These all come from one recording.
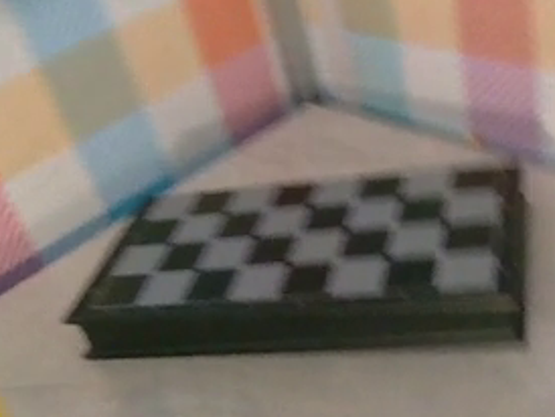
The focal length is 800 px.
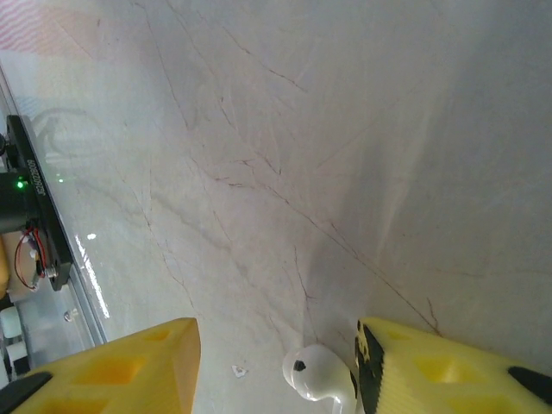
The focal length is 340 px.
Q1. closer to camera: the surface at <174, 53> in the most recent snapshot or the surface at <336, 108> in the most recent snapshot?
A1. surface at <336, 108> in the most recent snapshot

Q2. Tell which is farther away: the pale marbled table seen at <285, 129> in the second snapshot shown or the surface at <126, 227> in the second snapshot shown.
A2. surface at <126, 227> in the second snapshot shown

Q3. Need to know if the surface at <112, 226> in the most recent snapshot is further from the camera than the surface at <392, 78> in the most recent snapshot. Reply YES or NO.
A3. YES

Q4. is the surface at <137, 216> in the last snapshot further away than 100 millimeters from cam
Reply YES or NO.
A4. YES

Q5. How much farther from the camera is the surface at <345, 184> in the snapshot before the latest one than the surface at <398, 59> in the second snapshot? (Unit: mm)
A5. 621

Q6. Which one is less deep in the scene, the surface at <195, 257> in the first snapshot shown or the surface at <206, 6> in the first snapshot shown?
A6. surface at <195, 257> in the first snapshot shown

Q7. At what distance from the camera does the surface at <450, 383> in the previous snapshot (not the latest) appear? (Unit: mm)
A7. 526

